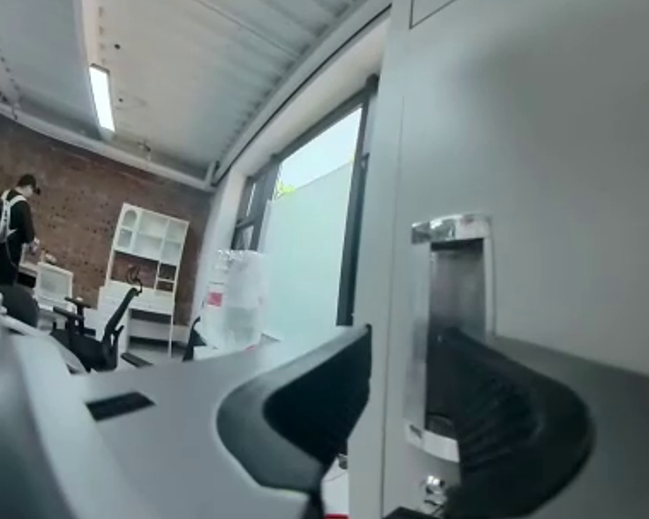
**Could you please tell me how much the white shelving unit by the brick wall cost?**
I'm sorry, but the photo can't show what the shelving unit cost.

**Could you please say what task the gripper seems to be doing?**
It seems to be reaching for the recessed metal handle on a grey door, perhaps to open or close it.

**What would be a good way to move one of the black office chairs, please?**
Hold the backrest and move it slowly.

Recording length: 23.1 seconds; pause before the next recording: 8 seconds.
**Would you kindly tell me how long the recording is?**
The recording is 23.1 seconds long.

**When you look at this photo, can you tell me which of the two, point (374, 387) or the handle at (447, 317), is positioned farther away from the camera that took it? Use a full sentence.**
Of point (374, 387) and the handle at (447, 317), the one with the larger depth is point (374, 387).

